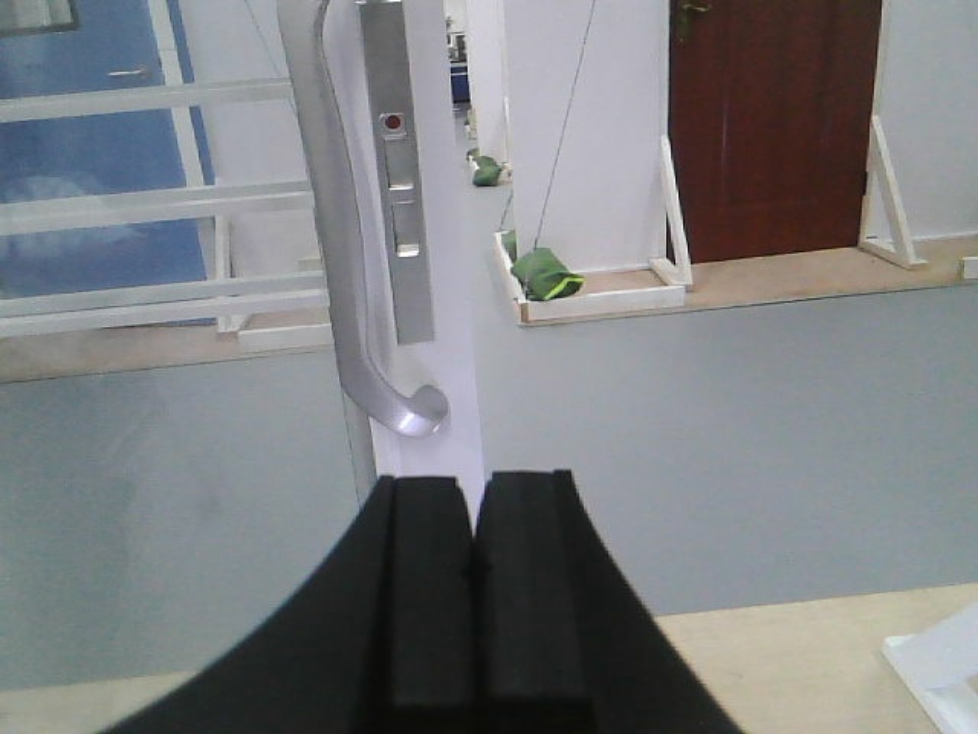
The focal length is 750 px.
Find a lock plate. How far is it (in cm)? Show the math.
Pixel: (401, 168)
Opposite edges: (380, 173), (418, 169)
Size in pixels = √((418 − 380)² + (173 − 169)²) = 38 px
Actual size ≈ 2.5 cm
Distance = focal length × actual size ÷ size in pixels = 750 × 2.5 ÷ 38 = 49.3 cm
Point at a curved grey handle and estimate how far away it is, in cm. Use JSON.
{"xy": [355, 230], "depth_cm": 45.5}
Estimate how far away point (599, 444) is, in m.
2.05
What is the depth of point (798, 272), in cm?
320.8
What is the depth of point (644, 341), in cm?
269.8
